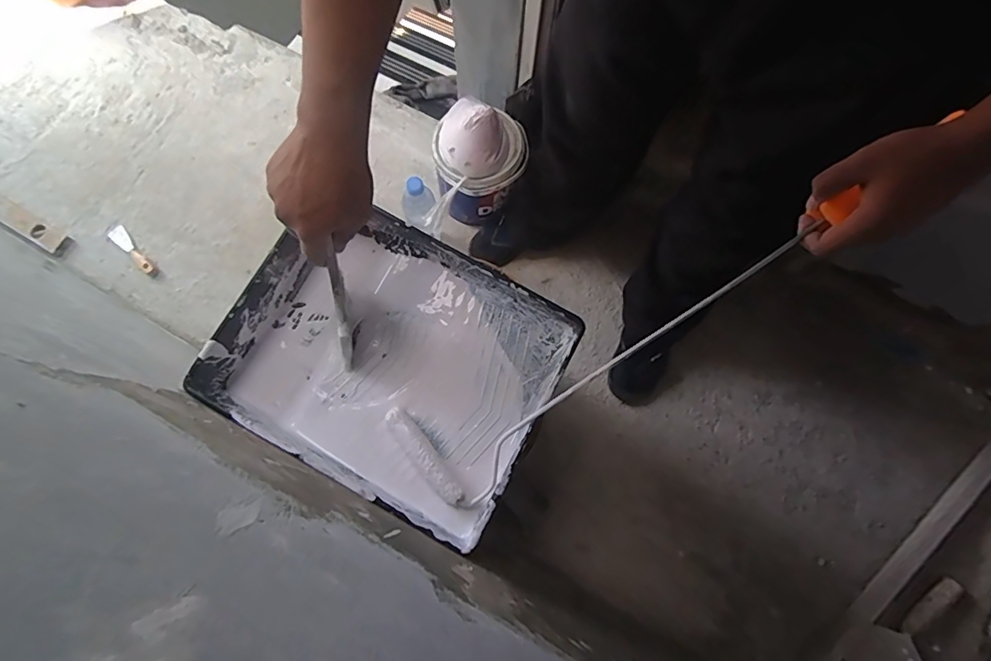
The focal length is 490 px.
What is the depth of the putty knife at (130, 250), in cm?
114.4
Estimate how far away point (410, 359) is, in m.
0.53
